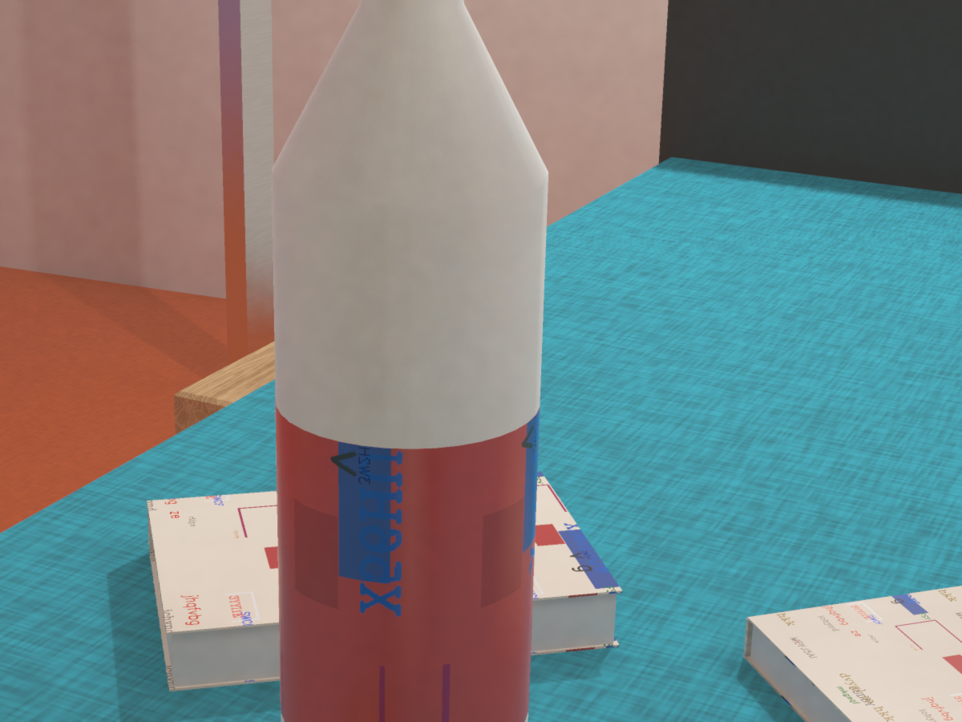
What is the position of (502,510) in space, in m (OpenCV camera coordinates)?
(0.007, 0.048, 0.563)

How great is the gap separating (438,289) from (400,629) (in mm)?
115

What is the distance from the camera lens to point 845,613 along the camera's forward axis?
0.737m

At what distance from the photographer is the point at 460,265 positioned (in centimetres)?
52.5

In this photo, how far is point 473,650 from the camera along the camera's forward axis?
1.879 feet

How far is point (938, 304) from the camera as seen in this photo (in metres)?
1.212

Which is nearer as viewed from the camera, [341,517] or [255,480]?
[341,517]

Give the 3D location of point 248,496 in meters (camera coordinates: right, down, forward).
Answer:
(-0.108, 0.063, 0.816)

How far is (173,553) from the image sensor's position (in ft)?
2.487

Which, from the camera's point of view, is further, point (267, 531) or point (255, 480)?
point (255, 480)

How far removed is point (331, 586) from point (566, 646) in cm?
20.0

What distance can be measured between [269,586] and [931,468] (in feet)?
1.279

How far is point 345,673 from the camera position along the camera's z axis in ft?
1.878

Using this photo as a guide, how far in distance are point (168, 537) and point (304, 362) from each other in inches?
9.98

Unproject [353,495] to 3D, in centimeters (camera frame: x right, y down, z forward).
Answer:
(-4.0, 4.2, 55.0)

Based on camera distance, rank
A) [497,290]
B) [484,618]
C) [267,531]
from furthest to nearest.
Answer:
[267,531] → [484,618] → [497,290]

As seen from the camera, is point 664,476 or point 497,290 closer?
point 497,290

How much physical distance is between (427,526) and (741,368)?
0.558 metres

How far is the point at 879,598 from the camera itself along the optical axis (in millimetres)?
750

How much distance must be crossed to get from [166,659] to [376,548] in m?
0.205

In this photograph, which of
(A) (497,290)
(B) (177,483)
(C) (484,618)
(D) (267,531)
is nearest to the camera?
(A) (497,290)

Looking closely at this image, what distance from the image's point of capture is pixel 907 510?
884 millimetres

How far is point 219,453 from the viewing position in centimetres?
93.2
